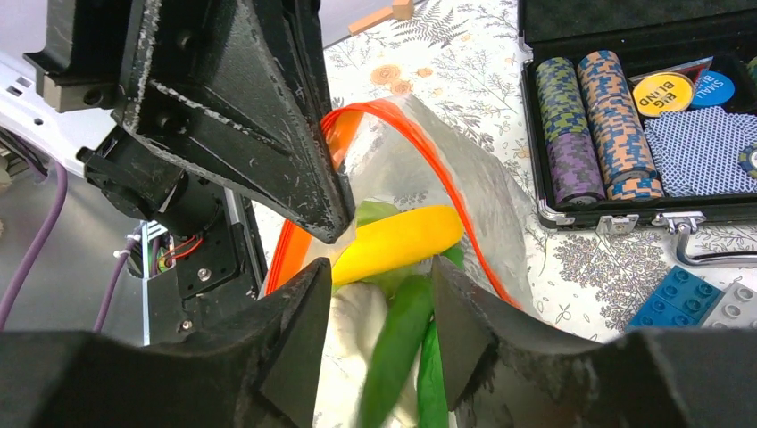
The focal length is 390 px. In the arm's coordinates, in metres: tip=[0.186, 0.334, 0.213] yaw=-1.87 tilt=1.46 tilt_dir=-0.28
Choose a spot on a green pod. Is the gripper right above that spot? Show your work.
Green pod: pixel (403, 332)
Where the gripper would land: (445, 374)
Offset right in the picture ≈ -0.018 m
Offset up in the picture ≈ 0.013 m
Picture right, in the arm's axes = (cos(yaw), sin(yaw)) = (cos(-1.87), sin(-1.87)) = (-0.295, -0.956)
Picture up, in the arm's axes = (-sin(yaw), cos(yaw)) = (0.956, -0.295)
Move = offset right · picture right + offset up · picture up = -0.018 · (-0.295, -0.956) + 0.013 · (0.956, -0.295) = (0.018, 0.013) m
Target = tip + move = (0.186, 0.334) + (0.018, 0.013) = (0.204, 0.347) m
Distance to move = √(0.018² + 0.013²) = 0.022 m
Lined up (within 0.02 m)? 0.022 ≥ 0.02, so no
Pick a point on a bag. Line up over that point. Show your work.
Bag: pixel (403, 180)
Where the gripper would land: (445, 374)
Offset right in the picture ≈ -0.028 m
Offset up in the picture ≈ 0.205 m
Picture right, in the arm's axes = (cos(yaw), sin(yaw)) = (cos(-1.87), sin(-1.87)) = (-0.295, -0.956)
Picture up, in the arm's axes = (-sin(yaw), cos(yaw)) = (0.956, -0.295)
Move = offset right · picture right + offset up · picture up = -0.028 · (-0.295, -0.956) + 0.205 · (0.956, -0.295) = (0.204, -0.034) m
Target = tip + move = (0.186, 0.334) + (0.204, -0.034) = (0.390, 0.300) m
Distance to move = √(0.204² + (-0.034)²) = 0.207 m
Lined up before the move (within 0.02 m)? 0.207 ≥ 0.02, so no
